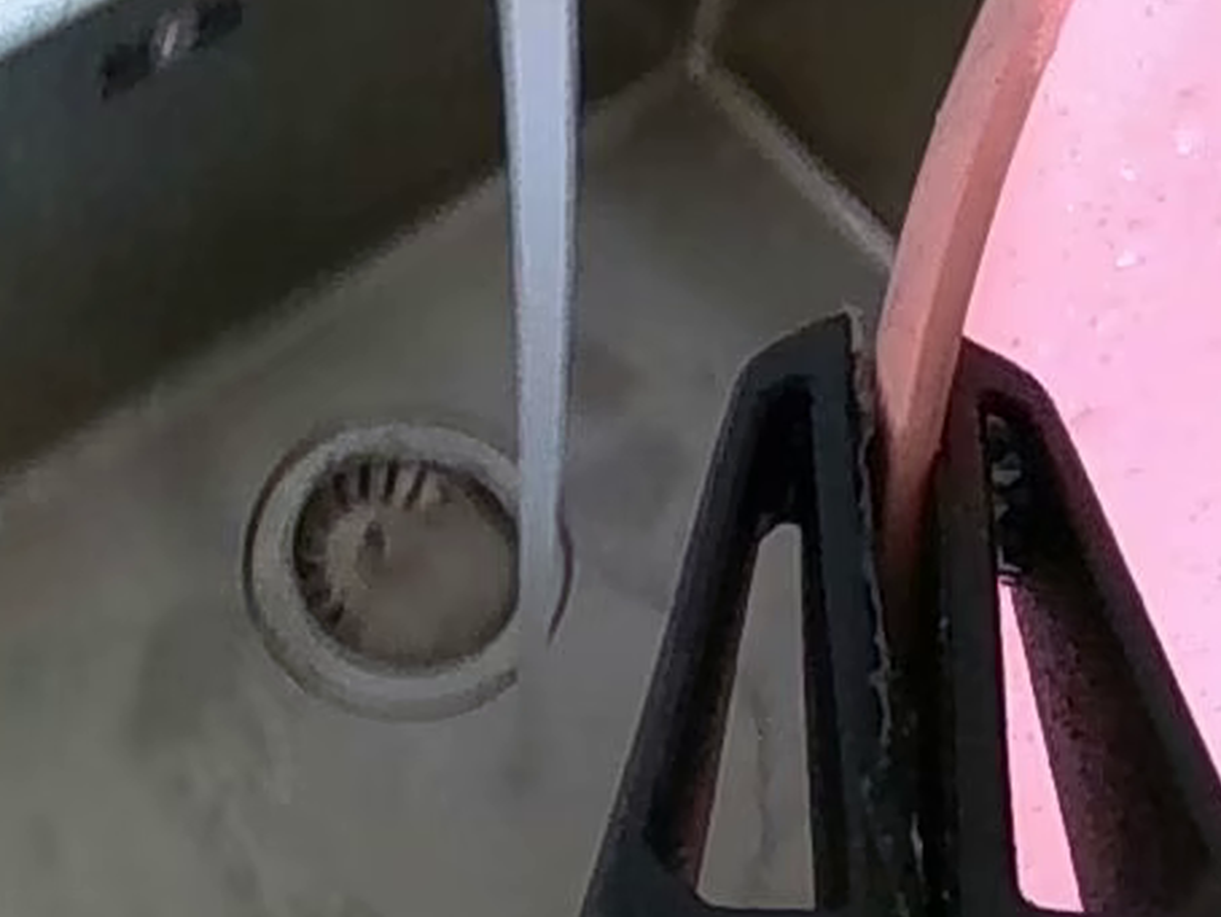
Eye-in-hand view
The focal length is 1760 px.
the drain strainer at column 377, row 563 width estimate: 3.8 inches.
